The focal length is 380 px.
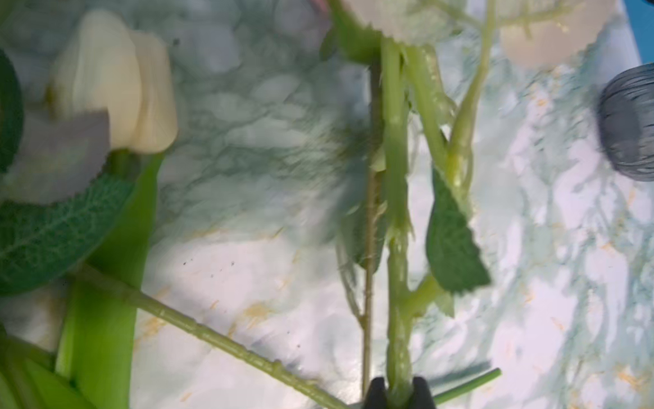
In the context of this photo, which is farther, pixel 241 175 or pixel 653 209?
pixel 653 209

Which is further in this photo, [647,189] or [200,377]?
[647,189]

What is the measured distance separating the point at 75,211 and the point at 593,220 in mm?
359

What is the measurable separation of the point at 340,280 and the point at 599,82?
0.33 m

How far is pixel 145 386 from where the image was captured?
0.515ft

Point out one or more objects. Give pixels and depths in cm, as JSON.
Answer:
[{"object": "cream bud", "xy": [114, 82], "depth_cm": 12.9}]

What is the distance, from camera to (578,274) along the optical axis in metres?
0.29

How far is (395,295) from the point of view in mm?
87

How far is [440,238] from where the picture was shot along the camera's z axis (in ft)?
0.28

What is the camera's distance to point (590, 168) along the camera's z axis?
311 mm

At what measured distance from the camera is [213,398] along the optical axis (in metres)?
0.17

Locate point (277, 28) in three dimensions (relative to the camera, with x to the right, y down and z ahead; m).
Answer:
(-0.023, -0.084, 0.194)

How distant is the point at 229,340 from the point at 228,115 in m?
0.09

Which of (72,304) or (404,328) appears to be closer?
(404,328)

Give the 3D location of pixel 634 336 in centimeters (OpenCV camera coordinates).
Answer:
(29.1, 11.8, 31.9)

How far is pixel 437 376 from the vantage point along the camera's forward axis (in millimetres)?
217

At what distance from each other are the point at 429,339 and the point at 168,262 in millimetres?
143

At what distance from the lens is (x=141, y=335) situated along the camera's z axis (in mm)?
157
